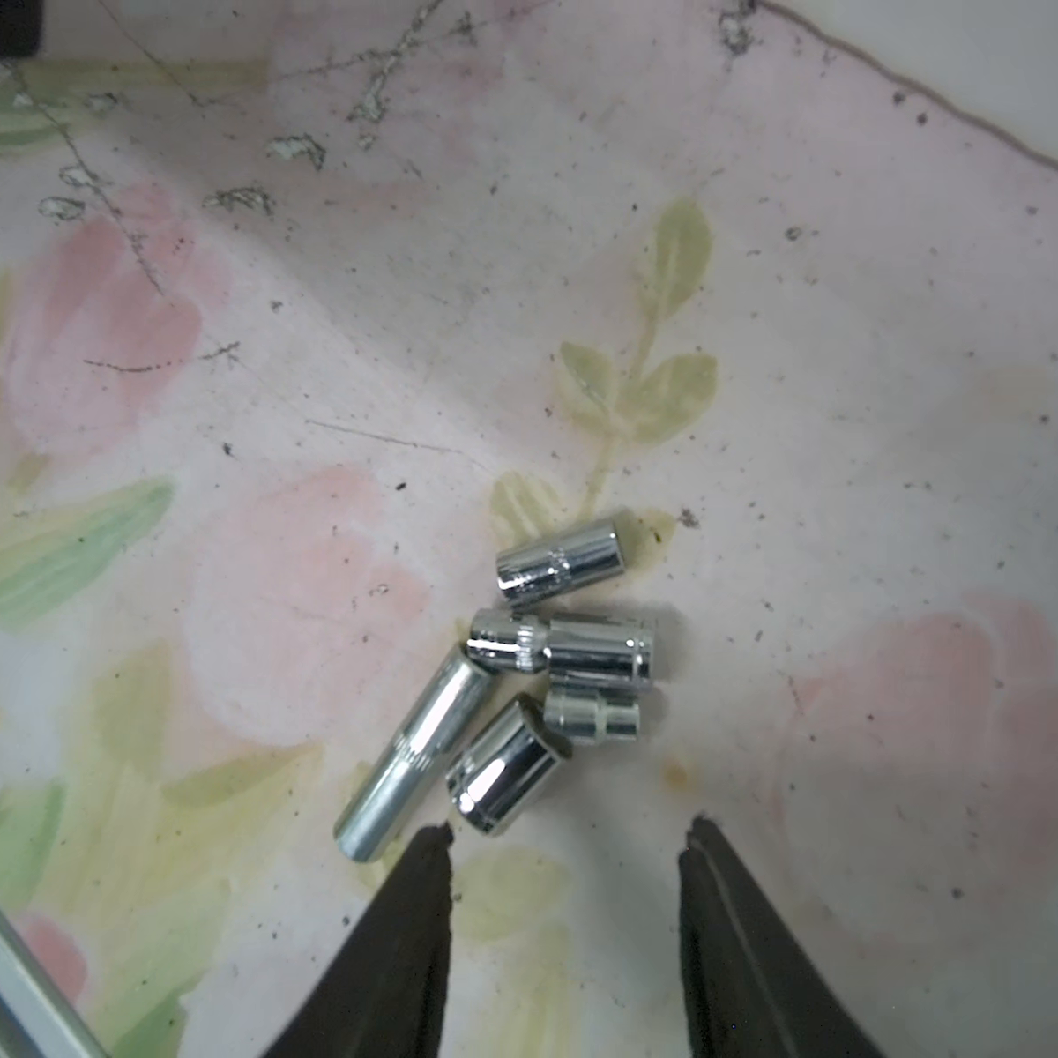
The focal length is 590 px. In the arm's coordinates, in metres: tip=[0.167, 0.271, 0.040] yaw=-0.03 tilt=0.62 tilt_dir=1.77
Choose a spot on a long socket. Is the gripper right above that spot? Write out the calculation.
Long socket: pixel (410, 759)
Going straight down, the gripper lands at: (584, 800)
Error right in the image ≈ -0.034 m
Error up in the image ≈ 0.008 m
Image right, in the arm's axes = (cos(yaw), sin(yaw)) = (cos(-0.03), sin(-0.03)) = (1.000, -0.030)
Image up, in the arm's axes = (-sin(yaw), cos(yaw)) = (0.030, 1.000)
Move = error right × image right + error up × image up = -0.034 × (1.000, -0.030) + 0.008 × (0.030, 1.000) = (-0.034, 0.009) m
Goal = tip + move = (0.167, 0.271) + (-0.034, 0.009) = (0.133, 0.280) m
Length of the move = √((-0.034)² + 0.009²) = 0.035 m
Lined up (within 0.02 m)? 0.035 ≥ 0.02, so no
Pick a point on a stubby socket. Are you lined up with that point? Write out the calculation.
Stubby socket: pixel (506, 778)
Going straight down, the gripper lands at: (584, 800)
Error right in the image ≈ -0.013 m
Error up in the image ≈ 0.007 m
Image right, in the arm's axes = (cos(yaw), sin(yaw)) = (cos(-0.03), sin(-0.03)) = (1.000, -0.030)
Image up, in the arm's axes = (-sin(yaw), cos(yaw)) = (0.030, 1.000)
Move = error right × image right + error up × image up = -0.013 × (1.000, -0.030) + 0.007 × (0.030, 1.000) = (-0.013, 0.007) m
Goal = tip + move = (0.167, 0.271) + (-0.013, 0.007) = (0.154, 0.278) m
Length of the move = √((-0.013)² + 0.007²) = 0.015 m
Lined up (within 0.02 m)? 0.015 < 0.02, so yes
